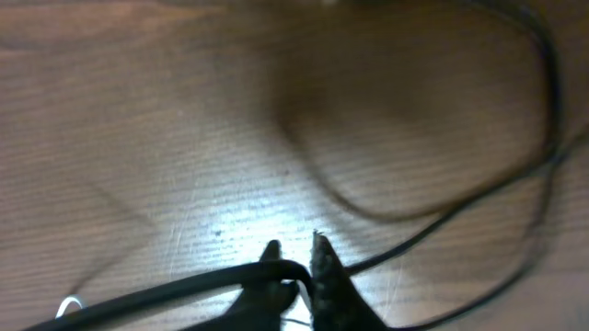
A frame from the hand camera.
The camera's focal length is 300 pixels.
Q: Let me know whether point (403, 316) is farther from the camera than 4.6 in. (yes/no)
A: Yes.
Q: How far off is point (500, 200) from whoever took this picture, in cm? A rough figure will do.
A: Roughly 15 cm.
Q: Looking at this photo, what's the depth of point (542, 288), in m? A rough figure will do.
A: That's 0.16 m.
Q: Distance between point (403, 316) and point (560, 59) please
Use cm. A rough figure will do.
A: Just about 15 cm.
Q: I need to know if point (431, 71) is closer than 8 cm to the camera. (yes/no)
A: No.
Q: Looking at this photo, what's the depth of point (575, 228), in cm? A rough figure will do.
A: Maybe 16 cm.
